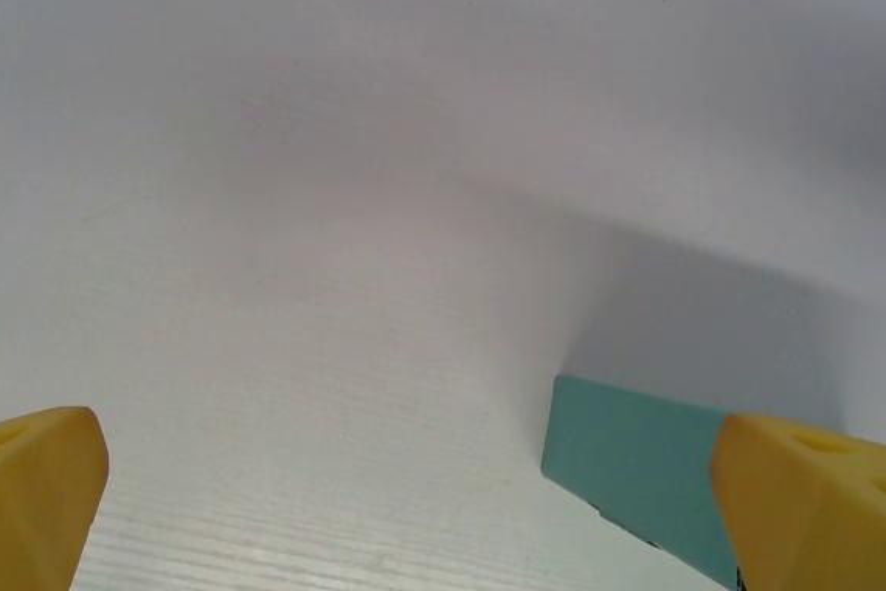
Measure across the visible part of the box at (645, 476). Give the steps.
Actual size ≈ 3.9 cm
Opposite edges: (633, 533), (664, 399)
Size in pixels = √((664 − 633)² + (533 − 399)²) = 138 px
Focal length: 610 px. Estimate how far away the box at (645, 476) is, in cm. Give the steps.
Distance = focal length × actual size ÷ size in pixels = 610 × 3.9 ÷ 138 = 17.2 cm
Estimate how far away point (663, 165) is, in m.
0.267
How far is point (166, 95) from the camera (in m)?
0.214
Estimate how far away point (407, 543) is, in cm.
22.1
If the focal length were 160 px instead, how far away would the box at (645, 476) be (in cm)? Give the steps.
Distance = focal length × actual size ÷ size in pixels = 160 × 3.9 ÷ 138 = 4.5 cm
